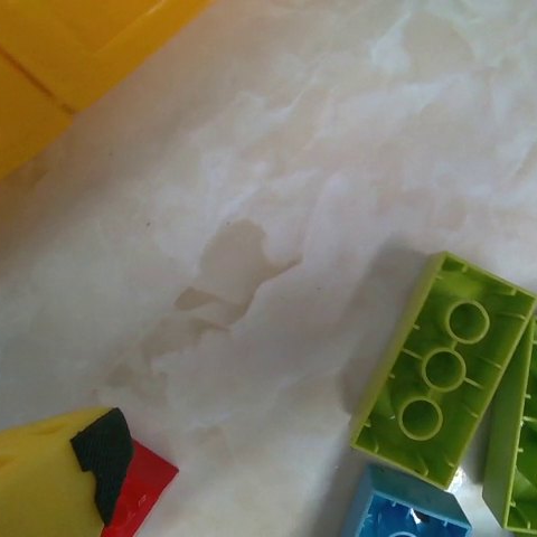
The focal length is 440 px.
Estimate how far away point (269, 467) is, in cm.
15.2
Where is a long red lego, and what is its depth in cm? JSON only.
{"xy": [151, 472], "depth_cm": 14.3}
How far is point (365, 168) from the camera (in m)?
0.153
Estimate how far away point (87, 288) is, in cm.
15.3
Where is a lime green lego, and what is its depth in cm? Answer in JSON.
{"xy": [464, 321], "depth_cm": 13.8}
